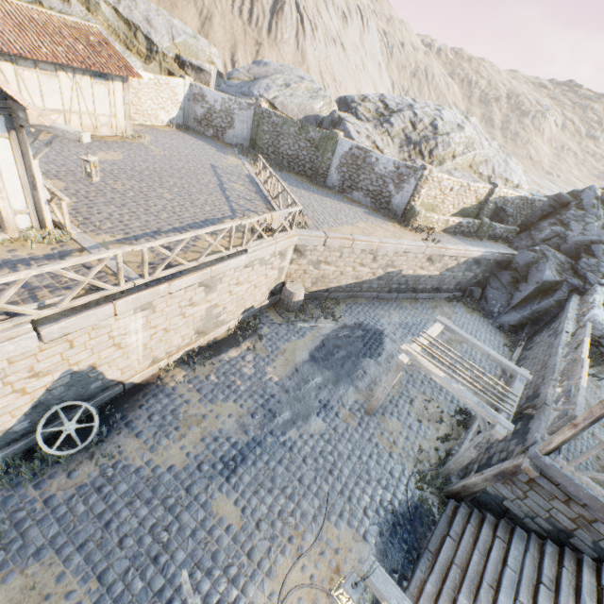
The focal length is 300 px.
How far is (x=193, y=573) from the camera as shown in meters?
6.14

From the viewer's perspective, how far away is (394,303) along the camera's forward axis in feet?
55.7

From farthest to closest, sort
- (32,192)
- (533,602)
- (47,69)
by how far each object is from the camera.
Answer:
(47,69)
(32,192)
(533,602)

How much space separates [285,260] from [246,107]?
584 inches

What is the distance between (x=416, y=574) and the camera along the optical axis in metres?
6.98

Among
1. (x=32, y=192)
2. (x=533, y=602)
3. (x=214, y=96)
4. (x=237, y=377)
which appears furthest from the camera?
(x=214, y=96)

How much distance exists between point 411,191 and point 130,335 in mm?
16137

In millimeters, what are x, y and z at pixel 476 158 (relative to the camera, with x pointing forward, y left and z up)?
(25188, -14522, 12003)

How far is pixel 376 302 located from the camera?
650 inches

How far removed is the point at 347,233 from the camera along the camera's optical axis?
47.1 feet

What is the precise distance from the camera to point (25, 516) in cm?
614

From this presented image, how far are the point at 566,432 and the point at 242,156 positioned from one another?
21.3 meters

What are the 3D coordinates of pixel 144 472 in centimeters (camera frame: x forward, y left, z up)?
(731, 380, -412)

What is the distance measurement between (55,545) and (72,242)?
701cm

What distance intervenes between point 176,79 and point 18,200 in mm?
18723

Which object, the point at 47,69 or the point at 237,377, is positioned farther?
the point at 47,69

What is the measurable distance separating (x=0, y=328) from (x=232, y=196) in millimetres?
10556

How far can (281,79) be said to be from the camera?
76.7ft

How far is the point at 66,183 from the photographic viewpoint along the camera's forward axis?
35.8 ft

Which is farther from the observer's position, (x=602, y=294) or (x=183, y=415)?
(x=602, y=294)

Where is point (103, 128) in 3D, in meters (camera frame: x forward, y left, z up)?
(16.17, 10.64, 9.27)

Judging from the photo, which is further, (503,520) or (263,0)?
(263,0)

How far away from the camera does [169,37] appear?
22.2 meters
